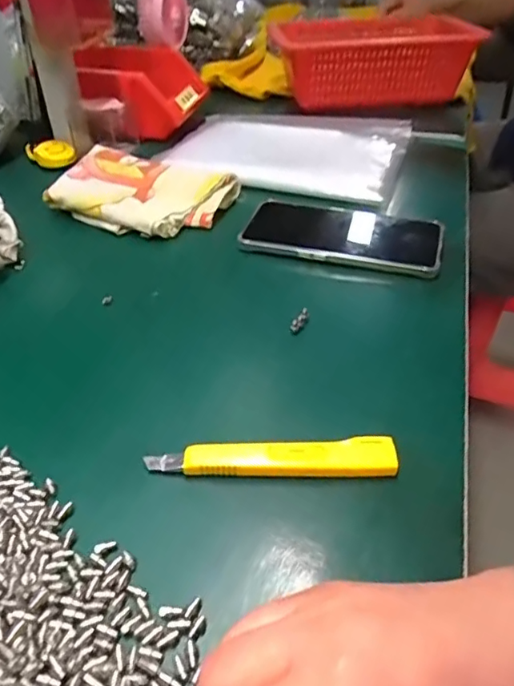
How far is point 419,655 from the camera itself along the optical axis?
0.559ft

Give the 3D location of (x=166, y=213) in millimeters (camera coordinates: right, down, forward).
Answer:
(-82, -118, 489)

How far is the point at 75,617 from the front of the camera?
235mm

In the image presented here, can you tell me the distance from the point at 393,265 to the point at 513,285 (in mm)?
635

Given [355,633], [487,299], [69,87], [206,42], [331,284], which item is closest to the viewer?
[355,633]

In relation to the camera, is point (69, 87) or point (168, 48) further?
point (168, 48)

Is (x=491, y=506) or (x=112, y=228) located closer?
(x=112, y=228)

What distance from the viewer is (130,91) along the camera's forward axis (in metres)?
0.618

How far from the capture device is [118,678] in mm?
215

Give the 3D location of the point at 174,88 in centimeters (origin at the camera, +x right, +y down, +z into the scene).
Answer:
(-10.9, -33.5, 70.8)

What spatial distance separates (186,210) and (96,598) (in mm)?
348

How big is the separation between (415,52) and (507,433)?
86.0cm

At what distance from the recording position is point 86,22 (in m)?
0.533

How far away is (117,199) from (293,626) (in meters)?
0.417

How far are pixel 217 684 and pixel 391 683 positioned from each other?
5.9cm

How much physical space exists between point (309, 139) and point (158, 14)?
10.86 inches

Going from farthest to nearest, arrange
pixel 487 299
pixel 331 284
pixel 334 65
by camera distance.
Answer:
pixel 487 299, pixel 334 65, pixel 331 284

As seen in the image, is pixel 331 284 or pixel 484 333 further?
pixel 484 333

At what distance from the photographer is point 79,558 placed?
0.255 m

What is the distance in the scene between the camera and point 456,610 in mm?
193

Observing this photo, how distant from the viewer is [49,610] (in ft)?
0.775

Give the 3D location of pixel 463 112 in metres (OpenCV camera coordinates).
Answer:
(0.284, -0.317, 0.740)

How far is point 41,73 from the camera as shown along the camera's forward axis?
585 mm
